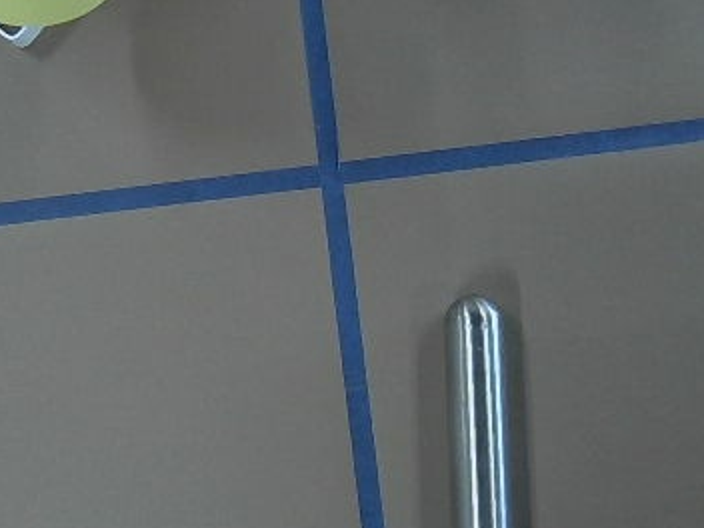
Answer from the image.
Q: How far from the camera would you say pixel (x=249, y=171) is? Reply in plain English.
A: Seen from the camera, pixel (x=249, y=171) lies at a depth of 40.4 cm.
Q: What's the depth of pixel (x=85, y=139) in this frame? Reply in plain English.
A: Seen from the camera, pixel (x=85, y=139) lies at a depth of 40.1 cm.
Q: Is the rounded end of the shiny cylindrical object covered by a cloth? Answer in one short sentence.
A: No, its rounded end is uncovered.
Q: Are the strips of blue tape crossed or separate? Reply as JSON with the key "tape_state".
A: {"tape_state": "crossed"}
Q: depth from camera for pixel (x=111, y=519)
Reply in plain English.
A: The depth of pixel (x=111, y=519) is 39.8 cm.
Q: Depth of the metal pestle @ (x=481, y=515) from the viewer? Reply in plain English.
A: The estimated depth of the metal pestle @ (x=481, y=515) from the camera is 38.7 cm.
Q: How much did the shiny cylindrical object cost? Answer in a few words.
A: Can't tell from the photo.
